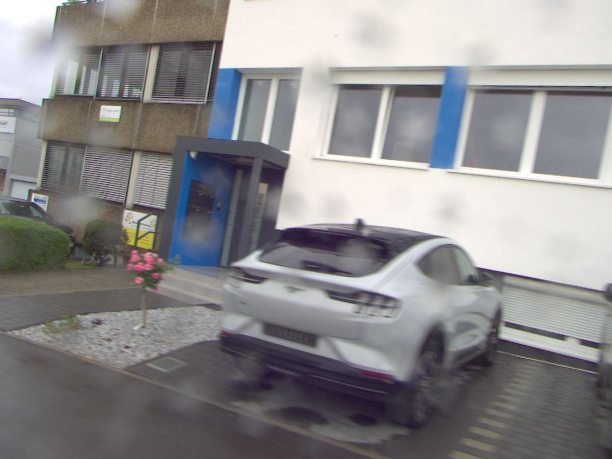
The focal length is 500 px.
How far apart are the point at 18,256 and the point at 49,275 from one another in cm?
68

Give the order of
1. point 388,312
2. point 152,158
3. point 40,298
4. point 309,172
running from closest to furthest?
point 388,312 → point 40,298 → point 309,172 → point 152,158

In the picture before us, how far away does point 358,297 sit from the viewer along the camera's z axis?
3.58m

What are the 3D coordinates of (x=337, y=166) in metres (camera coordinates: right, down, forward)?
(0.61, -1.16, 9.53)

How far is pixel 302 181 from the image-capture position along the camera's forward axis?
993 cm

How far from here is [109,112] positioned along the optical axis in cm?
1649

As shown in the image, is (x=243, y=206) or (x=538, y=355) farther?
(x=243, y=206)

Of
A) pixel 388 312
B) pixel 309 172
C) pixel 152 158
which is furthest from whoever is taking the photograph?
pixel 152 158

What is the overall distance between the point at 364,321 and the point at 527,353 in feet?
17.1

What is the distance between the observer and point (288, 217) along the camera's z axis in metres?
10.0

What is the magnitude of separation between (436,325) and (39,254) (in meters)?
9.34

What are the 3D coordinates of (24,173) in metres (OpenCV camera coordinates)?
(-14.60, -2.79, 26.20)

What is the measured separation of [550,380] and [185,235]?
7.25 m

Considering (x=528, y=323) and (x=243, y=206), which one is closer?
(x=528, y=323)

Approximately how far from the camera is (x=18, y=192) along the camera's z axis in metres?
25.3

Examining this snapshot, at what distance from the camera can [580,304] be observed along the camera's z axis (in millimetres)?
7493

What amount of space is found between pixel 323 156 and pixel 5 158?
21985mm

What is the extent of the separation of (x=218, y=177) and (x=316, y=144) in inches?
98.8

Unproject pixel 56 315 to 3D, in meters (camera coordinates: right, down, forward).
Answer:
(-3.48, 1.15, 6.95)

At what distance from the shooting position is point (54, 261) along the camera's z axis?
35.7 feet

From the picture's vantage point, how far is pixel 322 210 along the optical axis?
9638 mm

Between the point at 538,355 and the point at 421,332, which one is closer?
the point at 421,332

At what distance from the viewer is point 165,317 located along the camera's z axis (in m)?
7.17
